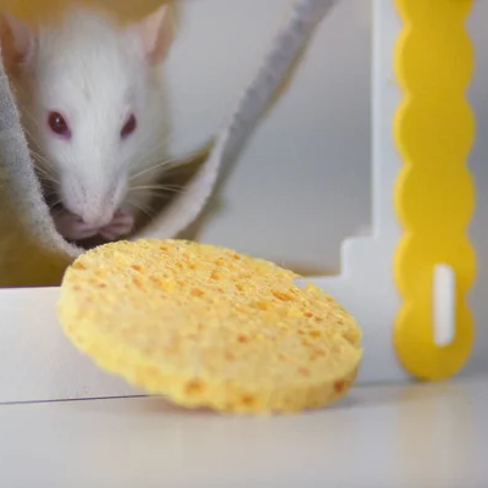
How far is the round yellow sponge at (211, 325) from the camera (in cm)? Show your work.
Edges: (60, 286), (356, 376)
True span ≈ 5.3 cm
Apparent span = √((356 − 60)² + (376 − 286)²) = 309 px
Focal length ≈ 1730 px
Depth = focal length × true span ÷ apparent span = 1730 × 5.3 ÷ 309 = 29.7 cm
